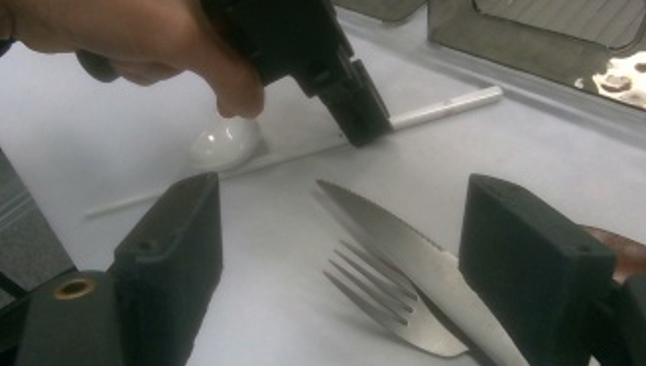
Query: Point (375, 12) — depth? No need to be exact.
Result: 31 cm
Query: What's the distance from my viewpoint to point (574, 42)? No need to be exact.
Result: 22 cm
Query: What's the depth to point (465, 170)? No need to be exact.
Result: 22 cm
